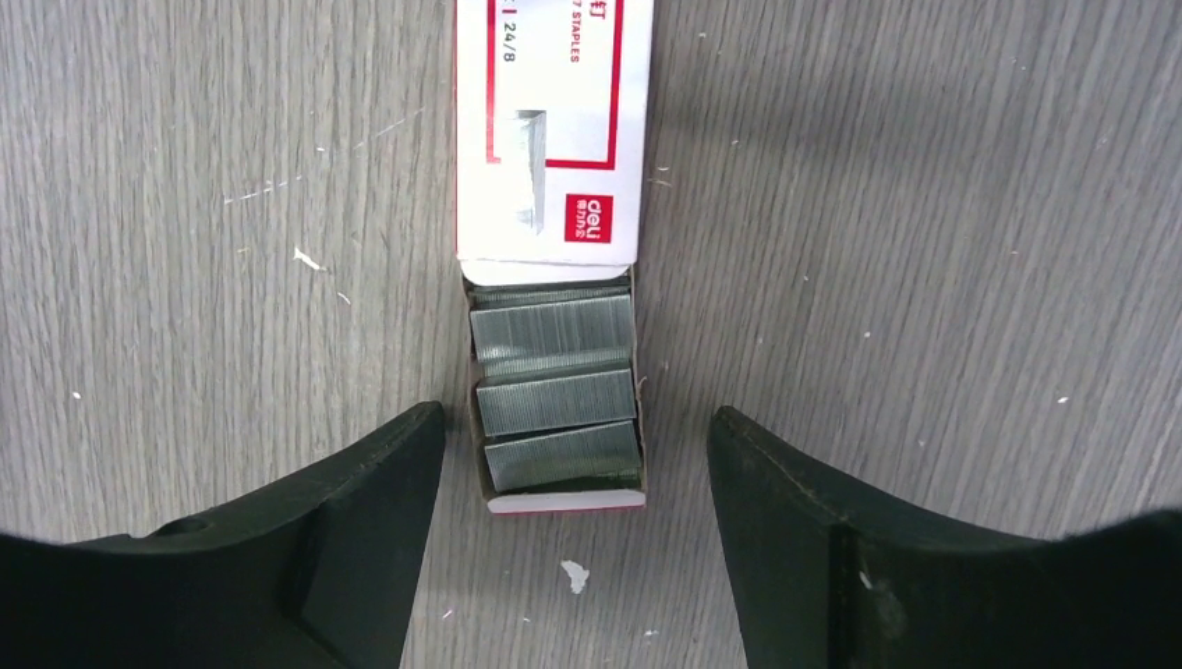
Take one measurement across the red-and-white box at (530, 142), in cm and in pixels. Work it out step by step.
Physical size ≈ 3.8 cm
Edge pixels: (457, 142), (643, 142)
Size in pixels = 643 - 457 = 186 px
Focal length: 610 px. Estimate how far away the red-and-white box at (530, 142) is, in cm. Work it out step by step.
Depth = focal length * physical size / size in pixels = 610 * 3.8 / 186 = 12.5 cm
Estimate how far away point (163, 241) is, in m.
0.142
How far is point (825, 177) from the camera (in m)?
0.136
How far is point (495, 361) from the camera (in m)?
0.140
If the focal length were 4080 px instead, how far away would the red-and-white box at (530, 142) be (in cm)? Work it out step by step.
Depth = focal length * physical size / size in pixels = 4080 * 3.8 / 186 = 83.4 cm
